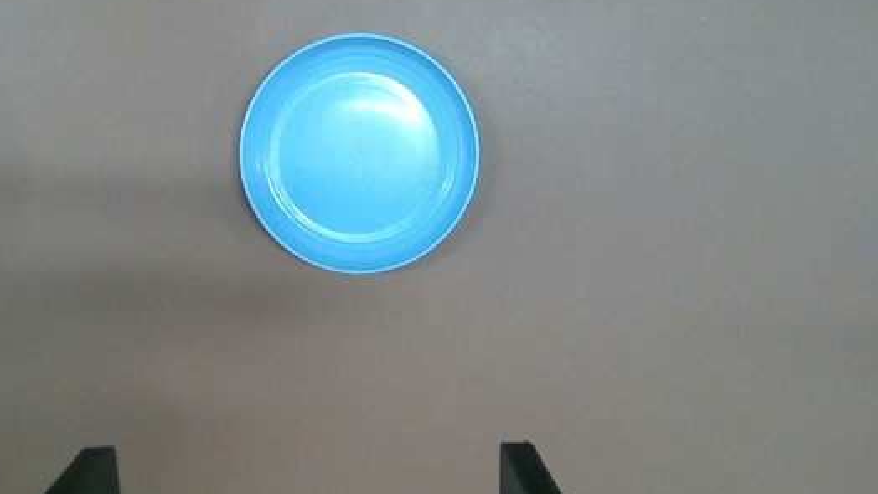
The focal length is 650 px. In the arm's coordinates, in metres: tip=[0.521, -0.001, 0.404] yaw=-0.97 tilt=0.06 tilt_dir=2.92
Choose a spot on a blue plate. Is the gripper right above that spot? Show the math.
Blue plate: pixel (357, 134)
Going straight down, the gripper lands at: (355, 217)
Offset right in the image ≈ 0.002 m
Offset up in the image ≈ 0.070 m
Image right, in the arm's axes = (cos(yaw), sin(yaw)) = (cos(-0.97), sin(-0.97)) = (0.565, -0.825)
Image up, in the arm's axes = (-sin(yaw), cos(yaw)) = (0.825, 0.565)
Move = offset right * image right + offset up * image up = 0.002 * (0.565, -0.825) + 0.070 * (0.825, 0.565) = (0.059, 0.038) m
Goal = tip + move = (0.521, -0.001) + (0.059, 0.038) = (0.580, 0.037) m
Length of the move = sqrt(0.059^2 + 0.038^2) = 0.070 m
Lined up (within 0.02 m)? 0.070 >= 0.02, so no
